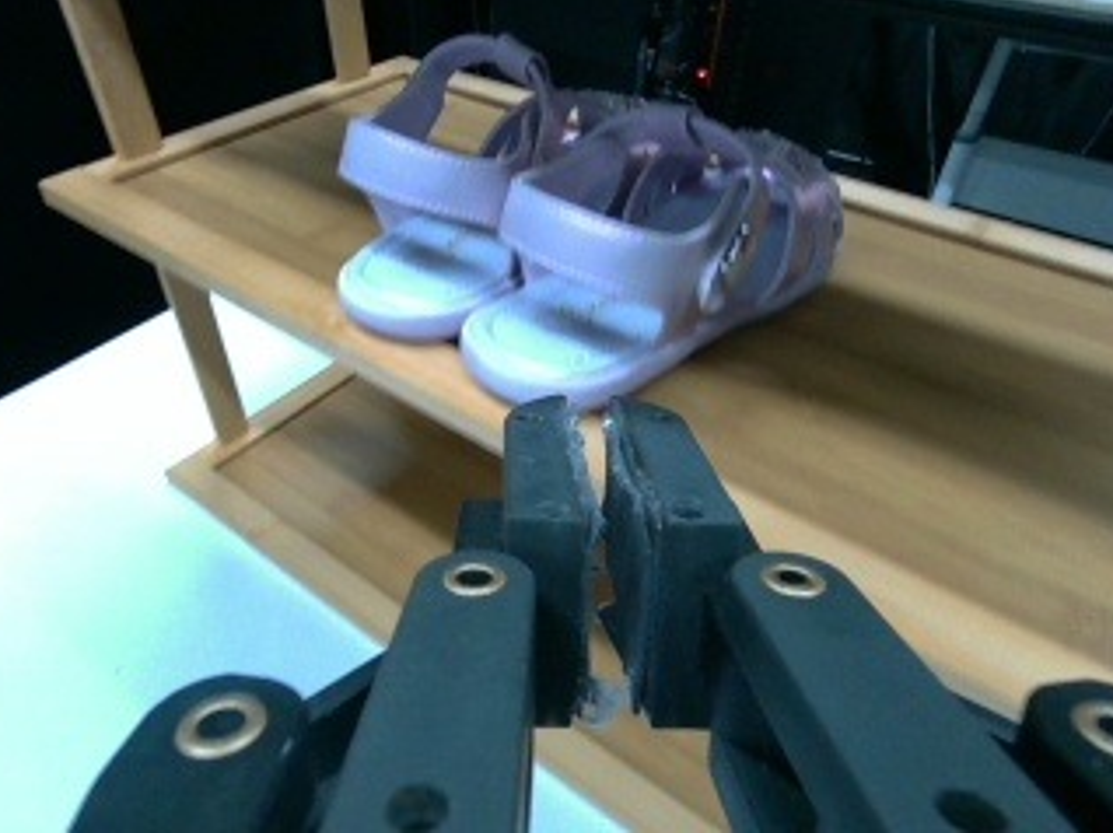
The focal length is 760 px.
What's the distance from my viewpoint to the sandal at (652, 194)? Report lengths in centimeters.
24.0cm from the camera.

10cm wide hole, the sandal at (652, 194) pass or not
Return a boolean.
True

